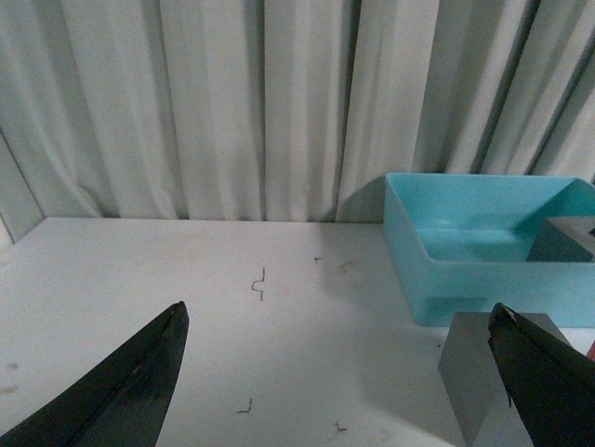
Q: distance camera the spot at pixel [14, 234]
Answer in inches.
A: 22.9 inches
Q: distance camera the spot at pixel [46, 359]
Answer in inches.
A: 15.7 inches
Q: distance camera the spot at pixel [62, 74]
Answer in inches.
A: 20.3 inches
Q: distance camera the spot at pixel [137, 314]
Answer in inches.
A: 18.1 inches
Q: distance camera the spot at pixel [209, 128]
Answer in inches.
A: 21.6 inches
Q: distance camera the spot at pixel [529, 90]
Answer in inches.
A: 20.3 inches
